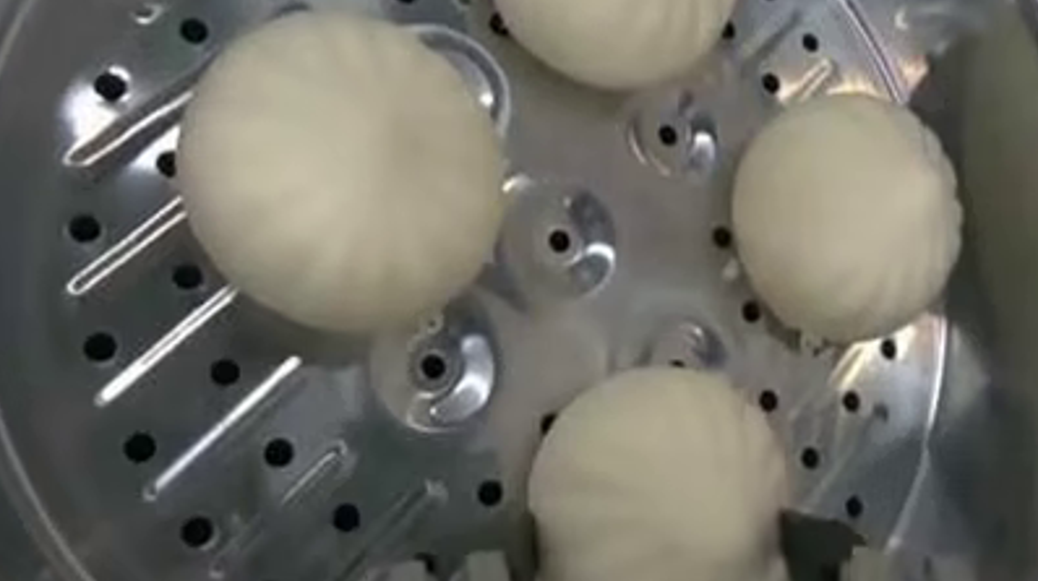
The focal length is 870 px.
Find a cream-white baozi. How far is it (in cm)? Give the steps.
Location: (337, 147)
Endpoints: (340, 14), (340, 329)
Apparent size = 329 - 14 = 315 px
Physical size ≈ 6.9 cm
Distance = focal length * physical size / apparent size = 870 * 6.9 / 315 = 19.1 cm
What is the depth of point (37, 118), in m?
0.196
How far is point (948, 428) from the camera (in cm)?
27.8
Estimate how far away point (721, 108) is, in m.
0.274
